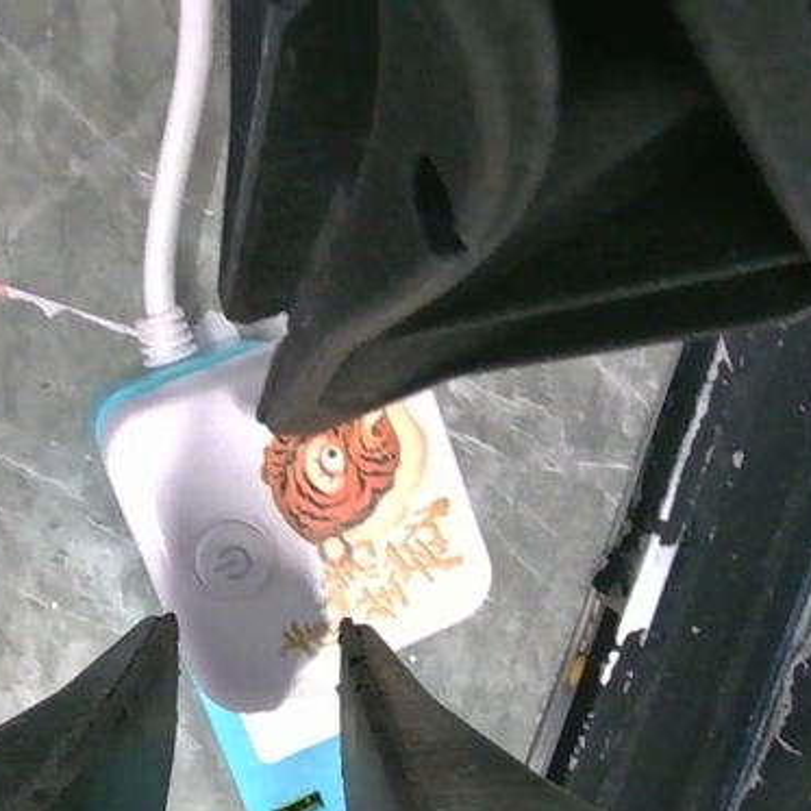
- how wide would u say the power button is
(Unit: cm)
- About 1.3 centimetres
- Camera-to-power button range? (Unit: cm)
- About 15.5 centimetres
